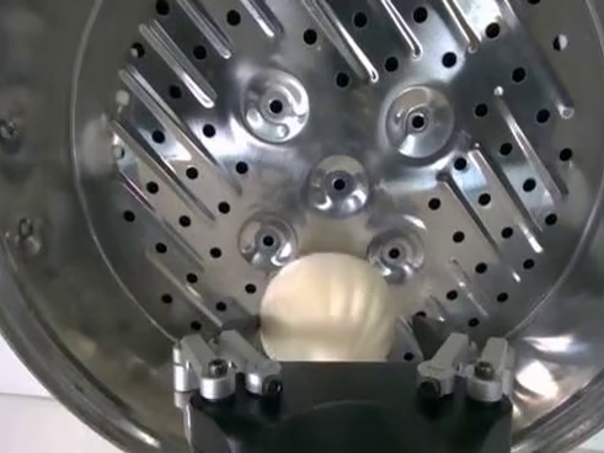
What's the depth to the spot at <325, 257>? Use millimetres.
240 millimetres, roughly.

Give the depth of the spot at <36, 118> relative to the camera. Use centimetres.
It's about 18 centimetres away.

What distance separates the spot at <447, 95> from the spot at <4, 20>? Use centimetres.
~19 centimetres

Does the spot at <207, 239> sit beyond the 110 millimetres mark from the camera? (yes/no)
yes

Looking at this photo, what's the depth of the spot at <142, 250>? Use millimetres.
It's 238 millimetres away.

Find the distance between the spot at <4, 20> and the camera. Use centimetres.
Approximately 15 centimetres.

